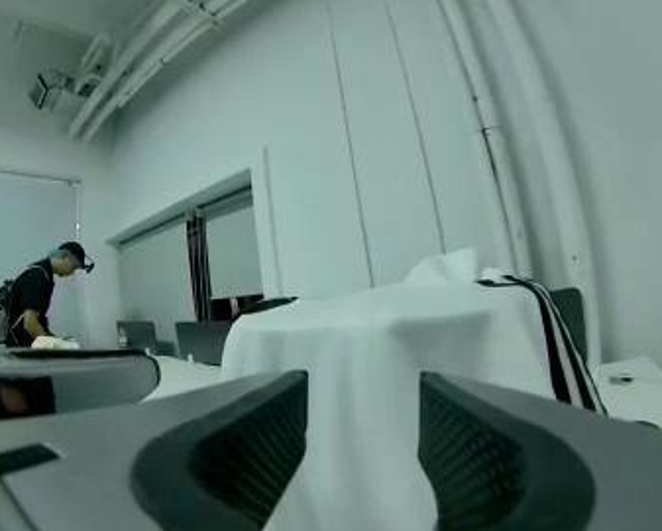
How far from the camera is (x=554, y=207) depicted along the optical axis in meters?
0.773

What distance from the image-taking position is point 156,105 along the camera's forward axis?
210.4cm

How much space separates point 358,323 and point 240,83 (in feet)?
6.028

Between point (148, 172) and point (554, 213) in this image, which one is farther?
point (148, 172)

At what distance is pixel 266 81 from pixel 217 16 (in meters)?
0.603

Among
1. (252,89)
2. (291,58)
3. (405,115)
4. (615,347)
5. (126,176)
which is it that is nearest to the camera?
(615,347)

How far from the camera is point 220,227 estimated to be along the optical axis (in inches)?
75.24

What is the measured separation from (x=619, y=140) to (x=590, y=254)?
429 mm

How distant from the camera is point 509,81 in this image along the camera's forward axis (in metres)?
0.850

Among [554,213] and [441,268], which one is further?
[554,213]

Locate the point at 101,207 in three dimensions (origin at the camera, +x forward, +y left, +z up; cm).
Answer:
(256.9, 228.9, 50.9)

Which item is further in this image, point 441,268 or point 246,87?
point 246,87

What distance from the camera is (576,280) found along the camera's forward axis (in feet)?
2.324

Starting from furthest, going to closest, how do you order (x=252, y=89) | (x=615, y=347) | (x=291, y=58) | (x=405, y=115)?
(x=252, y=89) → (x=291, y=58) → (x=405, y=115) → (x=615, y=347)

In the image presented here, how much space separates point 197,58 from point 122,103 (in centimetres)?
81.3

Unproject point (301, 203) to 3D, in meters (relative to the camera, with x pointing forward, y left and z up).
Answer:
(1.345, 0.139, 0.283)

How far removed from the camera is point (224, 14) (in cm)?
140.2

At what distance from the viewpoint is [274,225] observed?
143.3 centimetres

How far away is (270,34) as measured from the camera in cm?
143.3

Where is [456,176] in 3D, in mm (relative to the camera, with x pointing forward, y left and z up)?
(981, -455, 322)

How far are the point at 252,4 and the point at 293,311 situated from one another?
2.204 meters

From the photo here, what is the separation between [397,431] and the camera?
0.185 meters

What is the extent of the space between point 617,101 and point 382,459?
1.241 metres
